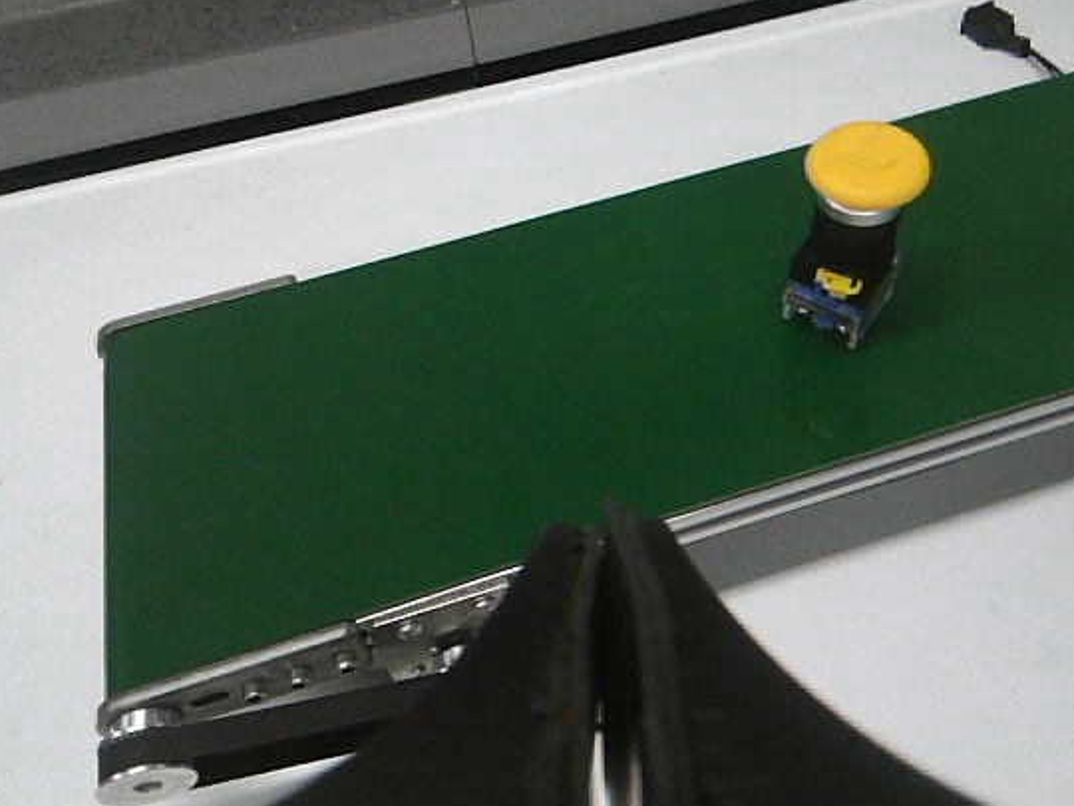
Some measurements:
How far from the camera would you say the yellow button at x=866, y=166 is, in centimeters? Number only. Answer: 29.1
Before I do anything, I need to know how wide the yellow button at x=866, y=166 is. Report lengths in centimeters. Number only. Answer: 3.5
